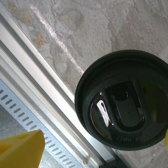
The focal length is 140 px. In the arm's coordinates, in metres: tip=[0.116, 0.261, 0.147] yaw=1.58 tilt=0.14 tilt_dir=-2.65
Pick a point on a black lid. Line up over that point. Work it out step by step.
Black lid: at (129, 100)
Going straight down, the gripper lands at: (105, 125)
Offset right in the image ≈ 0.017 m
Offset up in the image ≈ 0.022 m
Image right, in the arm's axes = (cos(yaw), sin(yaw)) = (cos(1.58), sin(1.58)) = (-0.009, 1.000)
Image up, in the arm's axes = (-sin(yaw), cos(yaw)) = (-1.000, -0.009)
Move = offset right × image right + offset up × image up = 0.017 × (-0.009, 1.000) + 0.022 × (-1.000, -0.009) = (-0.022, 0.017) m
Goal = tip + move = (0.116, 0.261) + (-0.022, 0.017) = (0.094, 0.278) m
Length of the move = √((-0.022)² + 0.017²) = 0.028 m
Already lined up (within 0.02 m)? 0.028 ≥ 0.02, so no
